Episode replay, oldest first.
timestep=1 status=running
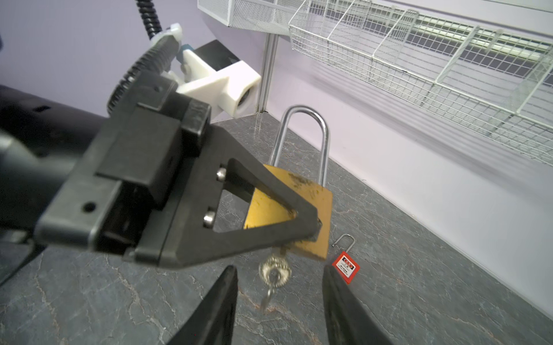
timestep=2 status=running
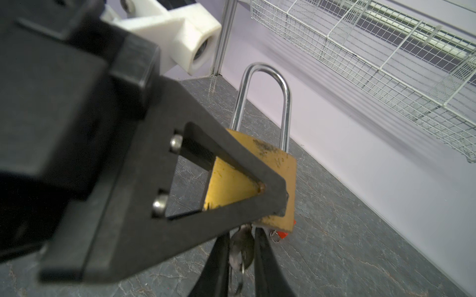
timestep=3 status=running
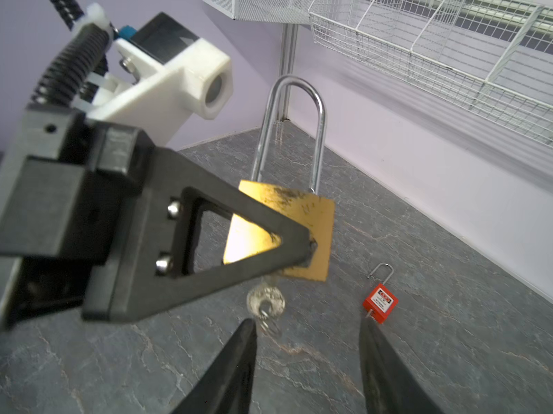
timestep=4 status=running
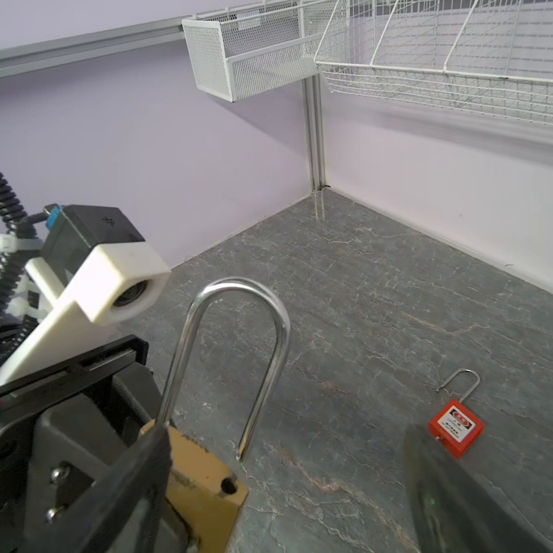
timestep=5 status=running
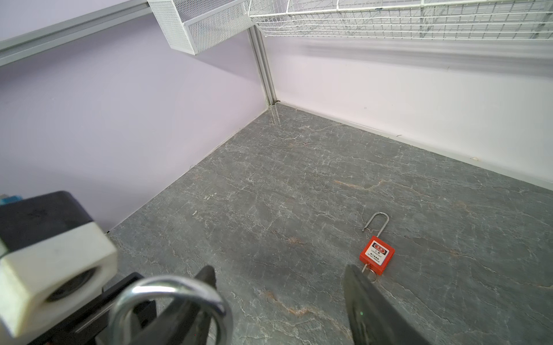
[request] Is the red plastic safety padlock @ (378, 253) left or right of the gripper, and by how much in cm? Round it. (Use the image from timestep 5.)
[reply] right: 17
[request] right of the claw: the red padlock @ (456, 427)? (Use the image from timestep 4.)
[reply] Yes
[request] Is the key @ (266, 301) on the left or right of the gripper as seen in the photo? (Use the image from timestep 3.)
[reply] left
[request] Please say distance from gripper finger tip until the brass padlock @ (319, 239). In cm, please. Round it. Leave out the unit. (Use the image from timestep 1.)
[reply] 4
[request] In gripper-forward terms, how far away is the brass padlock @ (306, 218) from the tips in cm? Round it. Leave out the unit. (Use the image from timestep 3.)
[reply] 5
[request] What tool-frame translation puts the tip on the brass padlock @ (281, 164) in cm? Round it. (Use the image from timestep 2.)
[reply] right: 3; up: 3; forward: 3
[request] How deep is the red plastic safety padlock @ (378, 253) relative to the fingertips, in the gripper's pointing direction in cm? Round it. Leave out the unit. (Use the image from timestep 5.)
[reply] 17
